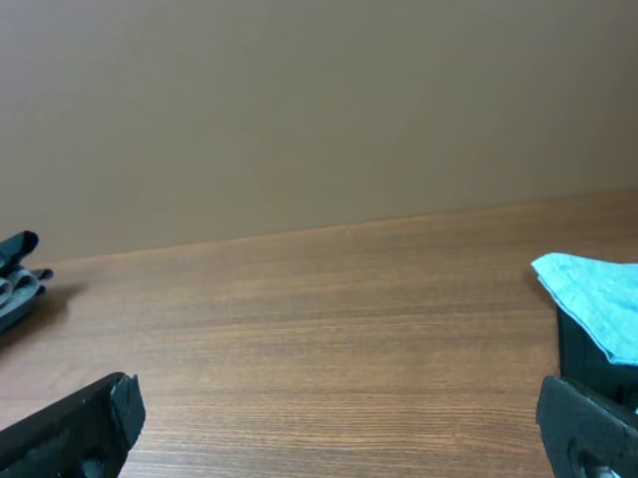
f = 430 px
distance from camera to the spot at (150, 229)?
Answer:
~72.7 centimeters
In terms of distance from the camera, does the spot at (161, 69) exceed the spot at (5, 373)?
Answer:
yes
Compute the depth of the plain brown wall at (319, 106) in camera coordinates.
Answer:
~56.6 centimeters
